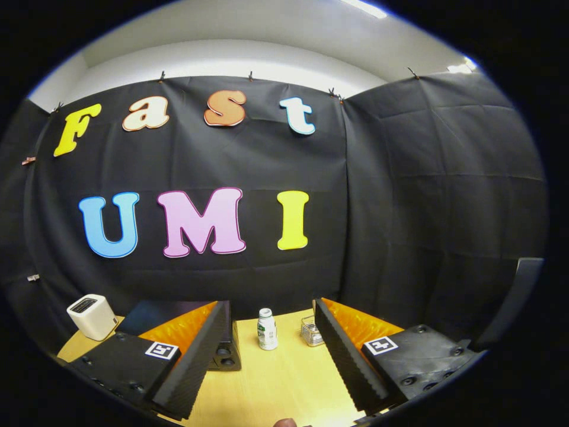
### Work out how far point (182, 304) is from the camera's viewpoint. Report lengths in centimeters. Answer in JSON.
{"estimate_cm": 49.4}

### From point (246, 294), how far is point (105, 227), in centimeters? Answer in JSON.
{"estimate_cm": 79.9}

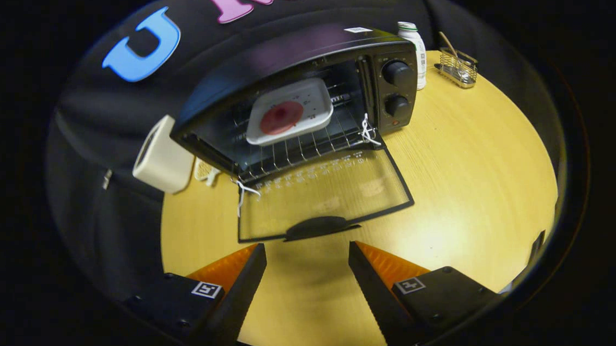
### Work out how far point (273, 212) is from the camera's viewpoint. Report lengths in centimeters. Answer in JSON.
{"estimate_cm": 30.2}

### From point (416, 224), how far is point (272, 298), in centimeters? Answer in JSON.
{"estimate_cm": 26.7}

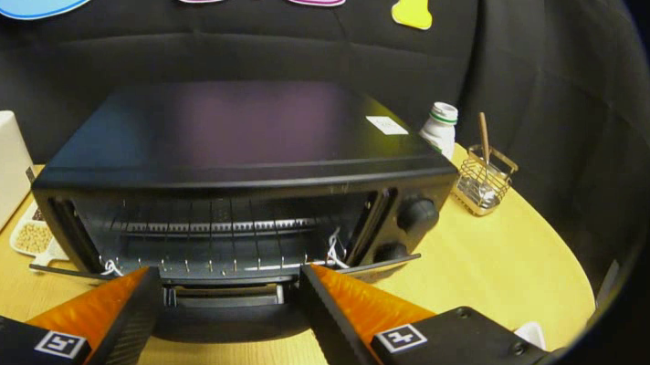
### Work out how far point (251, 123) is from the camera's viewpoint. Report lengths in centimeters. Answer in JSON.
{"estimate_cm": 26.2}

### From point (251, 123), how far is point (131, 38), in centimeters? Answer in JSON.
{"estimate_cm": 43.9}

